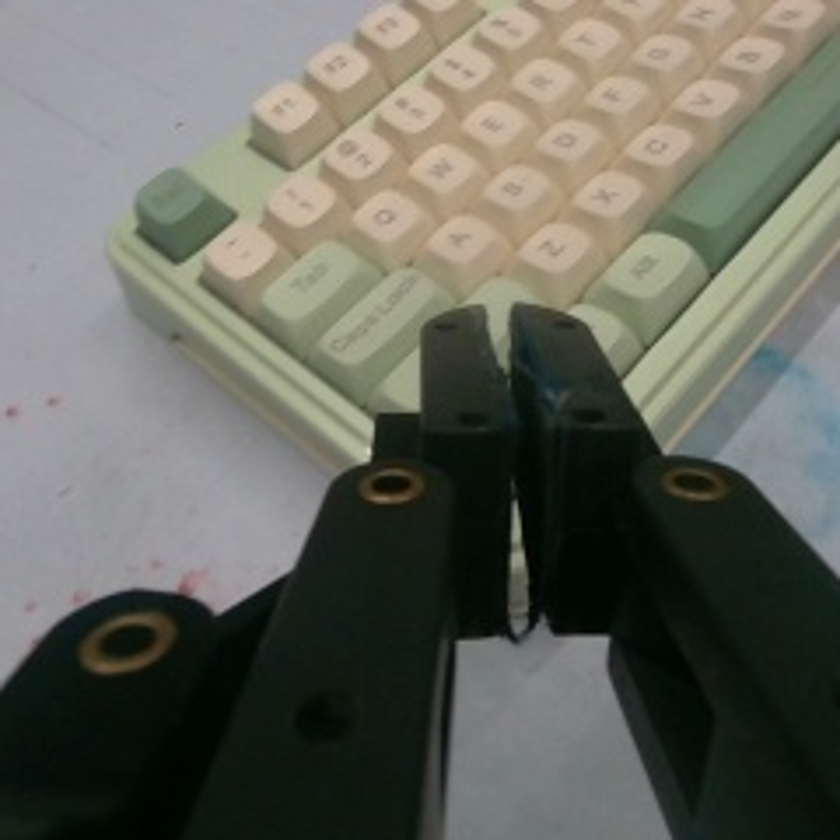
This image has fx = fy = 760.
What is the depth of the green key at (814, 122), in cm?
17.5
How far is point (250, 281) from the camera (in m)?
0.170
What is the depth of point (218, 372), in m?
0.196
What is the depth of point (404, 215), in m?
0.175
